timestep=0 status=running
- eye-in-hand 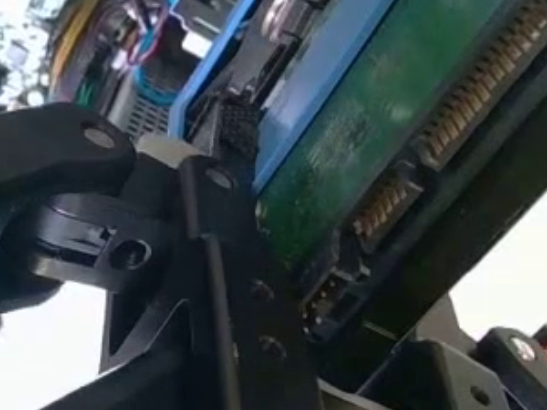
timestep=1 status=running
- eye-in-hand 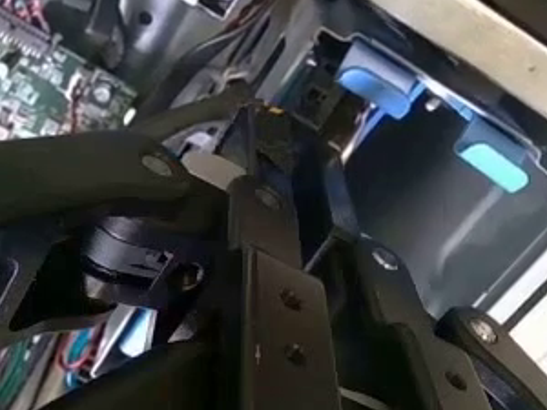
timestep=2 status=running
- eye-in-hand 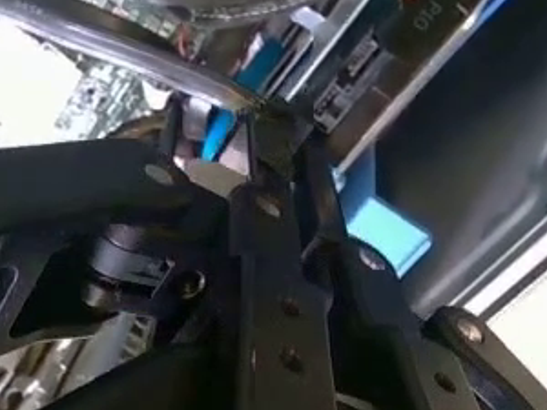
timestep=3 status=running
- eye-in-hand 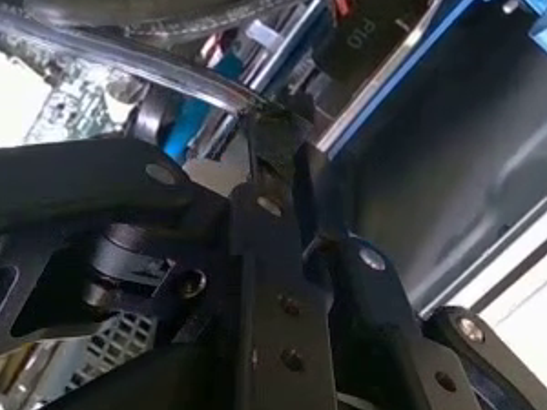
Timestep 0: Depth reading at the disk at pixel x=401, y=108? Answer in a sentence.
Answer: The disk at pixel x=401, y=108 lies at roughly 104mm from the camera.
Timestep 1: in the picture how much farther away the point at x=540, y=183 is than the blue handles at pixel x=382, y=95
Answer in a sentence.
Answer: From the viewpoint, the point at x=540, y=183 is farther than the blue handles at pixel x=382, y=95 by approximately 28mm.
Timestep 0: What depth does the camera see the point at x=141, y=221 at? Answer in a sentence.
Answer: The image puts the point at x=141, y=221 at a depth of 104mm.
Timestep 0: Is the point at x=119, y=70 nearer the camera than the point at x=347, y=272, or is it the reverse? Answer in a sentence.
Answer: Of the point at x=119, y=70 and the point at x=347, y=272, the lower depth value goes to the point at x=347, y=272.
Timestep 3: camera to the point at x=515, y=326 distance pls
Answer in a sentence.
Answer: The distance from the camera to the point at x=515, y=326 is 380mm.
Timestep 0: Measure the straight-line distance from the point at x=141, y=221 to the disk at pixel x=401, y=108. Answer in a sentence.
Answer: The distance from the point at x=141, y=221 to the disk at pixel x=401, y=108 is 41mm.
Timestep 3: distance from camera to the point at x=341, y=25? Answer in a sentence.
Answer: From the lens, the point at x=341, y=25 is about 153mm away.
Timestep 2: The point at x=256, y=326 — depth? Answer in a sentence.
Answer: The point at x=256, y=326 lies at roughly 85mm from the camera.
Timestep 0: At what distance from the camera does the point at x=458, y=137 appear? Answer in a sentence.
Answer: Looking through the camera, the point at x=458, y=137 is about 95mm away.
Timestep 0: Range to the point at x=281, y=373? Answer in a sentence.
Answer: The point at x=281, y=373 sits 79mm from the camera.
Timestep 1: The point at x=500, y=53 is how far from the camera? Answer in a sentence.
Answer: From the lens, the point at x=500, y=53 is about 136mm away.
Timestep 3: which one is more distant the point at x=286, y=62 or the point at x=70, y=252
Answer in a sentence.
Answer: From the camera's viewpoint, the farther of the point at x=286, y=62 and the point at x=70, y=252 is the point at x=286, y=62.
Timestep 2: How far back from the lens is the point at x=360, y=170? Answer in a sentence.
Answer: The point at x=360, y=170 has a depth from the camera of 198mm.
